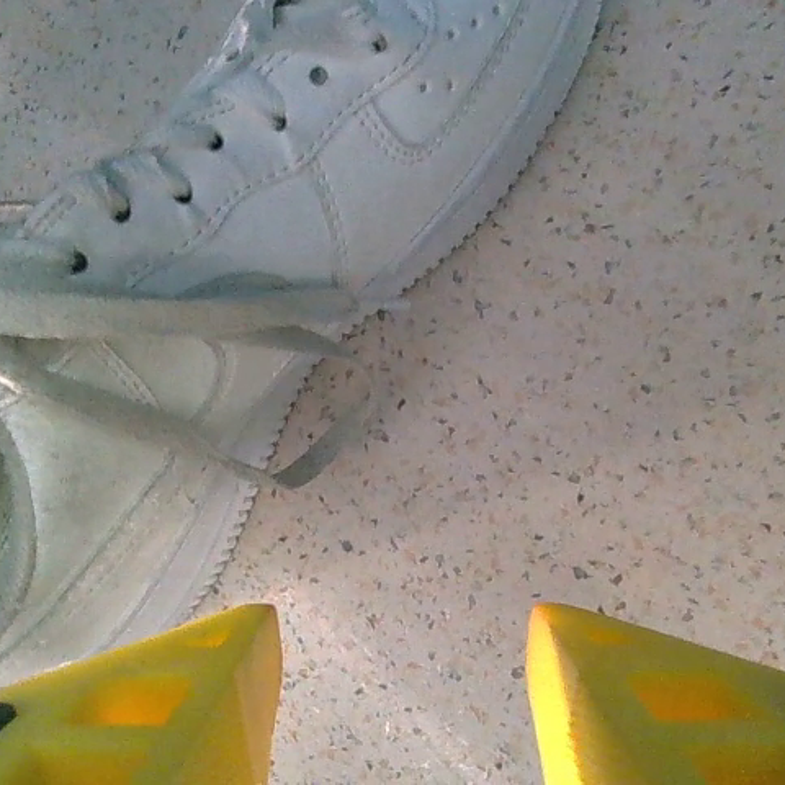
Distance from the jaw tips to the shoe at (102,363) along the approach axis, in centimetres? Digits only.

5.1

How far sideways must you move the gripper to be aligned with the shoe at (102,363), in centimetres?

6.1 to the left

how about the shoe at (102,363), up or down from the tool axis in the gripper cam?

up

